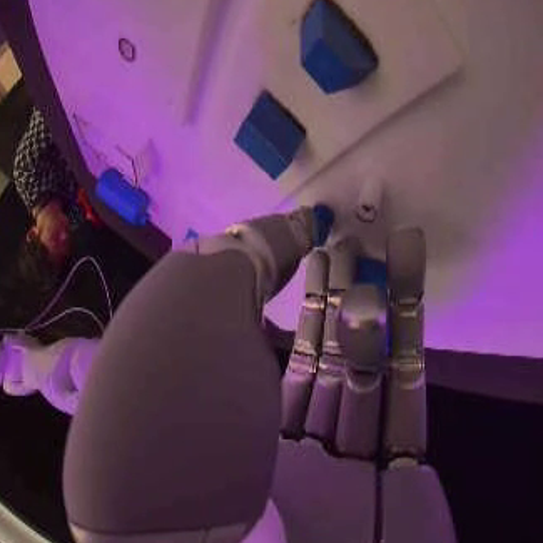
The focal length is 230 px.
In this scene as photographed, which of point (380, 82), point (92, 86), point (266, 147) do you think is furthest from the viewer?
point (92, 86)

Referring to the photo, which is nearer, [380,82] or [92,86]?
[380,82]

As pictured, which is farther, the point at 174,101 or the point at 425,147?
the point at 174,101

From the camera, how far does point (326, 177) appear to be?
4.19 inches

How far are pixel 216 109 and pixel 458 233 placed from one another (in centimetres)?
12.2

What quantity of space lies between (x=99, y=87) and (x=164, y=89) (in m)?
0.062

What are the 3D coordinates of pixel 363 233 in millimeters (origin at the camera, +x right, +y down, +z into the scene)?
(50, -17, 120)

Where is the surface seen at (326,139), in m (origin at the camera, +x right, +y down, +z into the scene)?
(0.022, -0.042, 0.085)

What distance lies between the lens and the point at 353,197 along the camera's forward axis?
10.7cm

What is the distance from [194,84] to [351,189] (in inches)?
3.32

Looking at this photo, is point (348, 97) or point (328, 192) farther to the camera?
point (328, 192)

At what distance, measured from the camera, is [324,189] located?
0.112 m

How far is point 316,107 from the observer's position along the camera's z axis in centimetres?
7.7

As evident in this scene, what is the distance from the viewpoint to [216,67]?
0.287ft

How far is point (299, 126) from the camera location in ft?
0.283

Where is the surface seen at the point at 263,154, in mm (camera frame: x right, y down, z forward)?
(-3, -35, 84)

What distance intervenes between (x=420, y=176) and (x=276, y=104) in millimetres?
60

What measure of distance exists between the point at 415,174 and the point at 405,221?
0.023 metres

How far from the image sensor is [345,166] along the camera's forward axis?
0.096 metres

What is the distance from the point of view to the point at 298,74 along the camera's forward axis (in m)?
0.070

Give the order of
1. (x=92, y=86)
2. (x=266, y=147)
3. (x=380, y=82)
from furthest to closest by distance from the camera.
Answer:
(x=92, y=86) → (x=266, y=147) → (x=380, y=82)

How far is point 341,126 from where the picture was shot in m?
0.077

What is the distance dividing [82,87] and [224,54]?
0.413 ft
